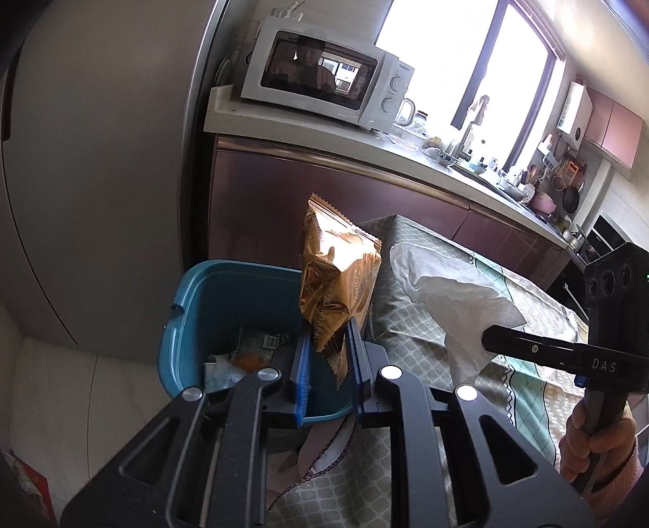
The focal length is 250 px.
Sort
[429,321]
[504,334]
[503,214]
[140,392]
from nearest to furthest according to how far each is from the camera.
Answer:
1. [504,334]
2. [429,321]
3. [140,392]
4. [503,214]

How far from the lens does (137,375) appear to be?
614mm

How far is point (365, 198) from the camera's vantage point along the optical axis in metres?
0.576

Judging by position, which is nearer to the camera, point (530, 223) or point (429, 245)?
point (429, 245)

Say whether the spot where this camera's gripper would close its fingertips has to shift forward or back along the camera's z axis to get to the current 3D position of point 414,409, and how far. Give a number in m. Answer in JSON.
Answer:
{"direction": "back", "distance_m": 0.072}

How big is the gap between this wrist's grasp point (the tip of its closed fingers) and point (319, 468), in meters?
0.115

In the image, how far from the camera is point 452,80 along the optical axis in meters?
0.978

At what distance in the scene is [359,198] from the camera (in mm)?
572

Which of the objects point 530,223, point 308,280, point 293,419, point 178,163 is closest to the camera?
point 293,419

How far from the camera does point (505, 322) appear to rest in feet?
0.527

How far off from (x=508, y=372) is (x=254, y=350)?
326 mm

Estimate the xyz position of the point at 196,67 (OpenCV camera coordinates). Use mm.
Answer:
(-188, -280, 239)

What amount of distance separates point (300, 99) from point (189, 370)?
0.637 m

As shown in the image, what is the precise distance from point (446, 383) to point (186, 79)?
1.603 feet

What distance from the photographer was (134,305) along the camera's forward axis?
1.574 ft

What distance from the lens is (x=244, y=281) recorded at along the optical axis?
11.83 inches

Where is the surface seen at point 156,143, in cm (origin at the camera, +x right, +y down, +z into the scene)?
(-26.9, -18.6, 29.2)

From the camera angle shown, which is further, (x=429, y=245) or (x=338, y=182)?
(x=338, y=182)

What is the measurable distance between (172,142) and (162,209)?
0.126 m

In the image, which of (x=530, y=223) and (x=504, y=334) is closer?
(x=504, y=334)

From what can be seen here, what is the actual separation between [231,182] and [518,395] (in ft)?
1.955

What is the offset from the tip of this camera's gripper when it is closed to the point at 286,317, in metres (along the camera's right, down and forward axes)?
(-0.056, 0.040, 0.204)

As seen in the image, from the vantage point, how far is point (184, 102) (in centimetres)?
26.9

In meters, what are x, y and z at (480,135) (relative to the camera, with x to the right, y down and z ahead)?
(0.866, -0.715, 1.088)

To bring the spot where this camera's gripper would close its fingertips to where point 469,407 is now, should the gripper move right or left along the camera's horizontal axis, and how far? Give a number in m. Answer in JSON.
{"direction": "right", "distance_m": 0.042}

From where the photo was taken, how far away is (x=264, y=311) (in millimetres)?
326

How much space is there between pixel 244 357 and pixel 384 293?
19.5 centimetres
